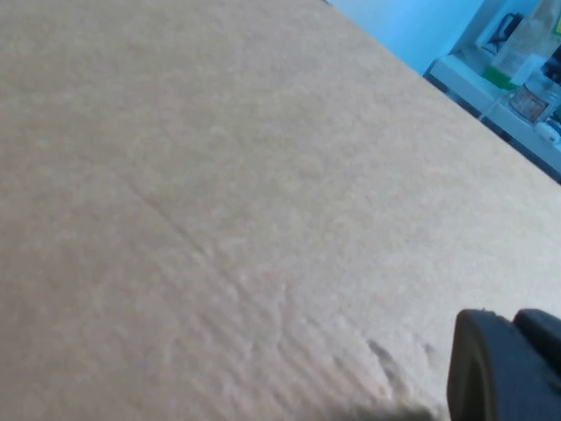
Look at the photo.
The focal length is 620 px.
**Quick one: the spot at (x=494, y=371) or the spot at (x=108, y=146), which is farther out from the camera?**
spot at (x=108, y=146)

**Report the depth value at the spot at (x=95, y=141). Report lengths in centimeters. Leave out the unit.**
13.3

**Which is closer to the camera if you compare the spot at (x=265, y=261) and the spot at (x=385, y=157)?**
spot at (x=265, y=261)

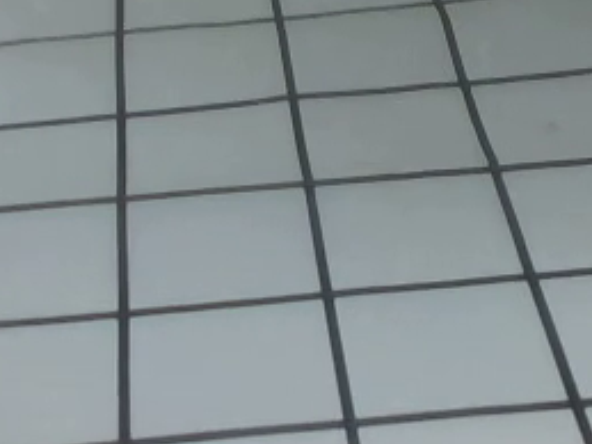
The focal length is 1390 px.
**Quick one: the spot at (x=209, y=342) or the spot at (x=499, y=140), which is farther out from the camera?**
spot at (x=499, y=140)

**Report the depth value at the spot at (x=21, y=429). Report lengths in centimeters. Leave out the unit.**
30.1

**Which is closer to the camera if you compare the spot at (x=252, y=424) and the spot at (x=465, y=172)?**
spot at (x=252, y=424)

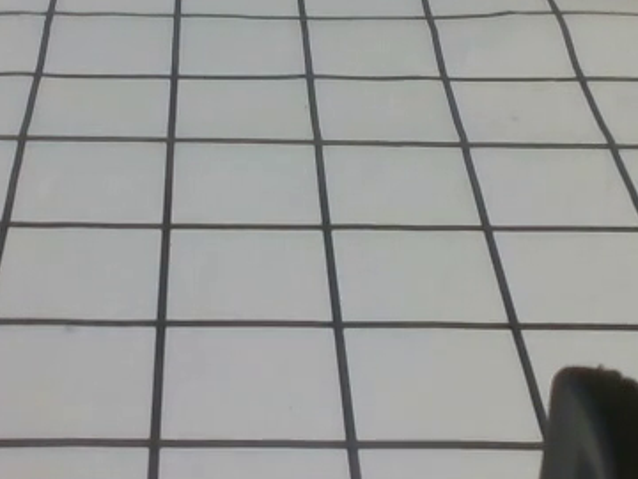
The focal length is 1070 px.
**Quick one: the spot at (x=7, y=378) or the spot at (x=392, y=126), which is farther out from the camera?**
spot at (x=392, y=126)

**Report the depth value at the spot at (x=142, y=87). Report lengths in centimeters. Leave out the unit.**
37.4

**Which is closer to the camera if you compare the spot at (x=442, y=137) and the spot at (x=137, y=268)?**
spot at (x=137, y=268)

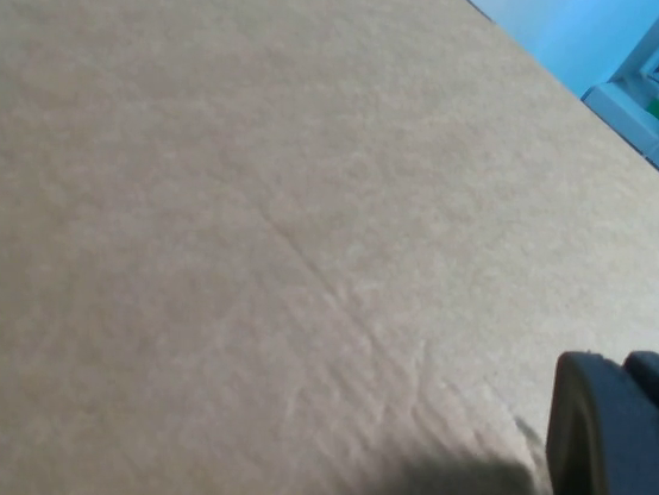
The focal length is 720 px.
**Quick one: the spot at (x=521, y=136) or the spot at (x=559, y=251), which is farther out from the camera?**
spot at (x=521, y=136)

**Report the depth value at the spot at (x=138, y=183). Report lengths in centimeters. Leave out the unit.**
12.4

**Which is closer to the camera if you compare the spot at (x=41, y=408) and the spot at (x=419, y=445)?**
spot at (x=41, y=408)

